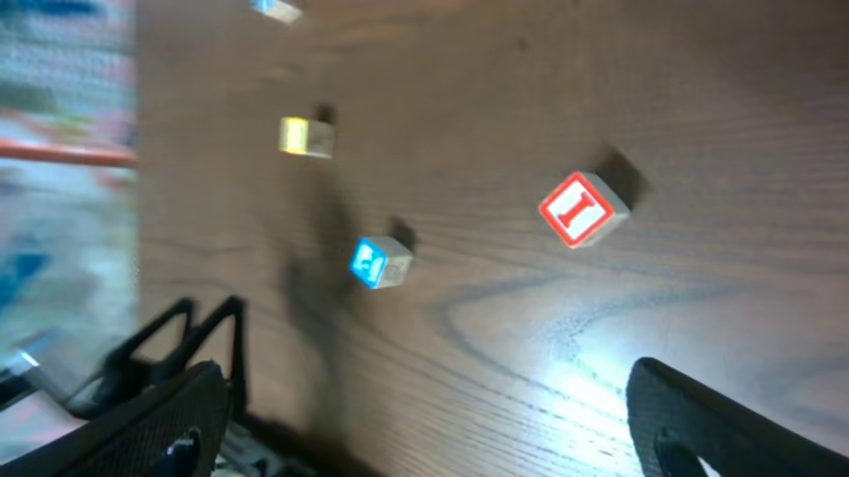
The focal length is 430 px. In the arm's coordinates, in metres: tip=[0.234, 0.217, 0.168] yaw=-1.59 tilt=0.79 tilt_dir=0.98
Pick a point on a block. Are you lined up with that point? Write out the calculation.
Block: pixel (581, 210)
Where the gripper would land if lowered vertically: (639, 293)
Offset right in the image ≈ -0.021 m
Offset up in the image ≈ 0.045 m
Image right, in the arm's axes = (cos(yaw), sin(yaw)) = (cos(-1.59), sin(-1.59)) = (-0.019, -1.000)
Image up, in the arm's axes = (-sin(yaw), cos(yaw)) = (1.000, -0.019)
Move = offset right * image right + offset up * image up = -0.021 * (-0.019, -1.000) + 0.045 * (1.000, -0.019) = (0.045, 0.020) m
New position = tip + move = (0.234, 0.217) + (0.045, 0.020) = (0.279, 0.237) m
Distance to move = sqrt(0.045^2 + 0.020^2) = 0.049 m
Lined up (within 0.02 m)? 0.049 >= 0.02, so no
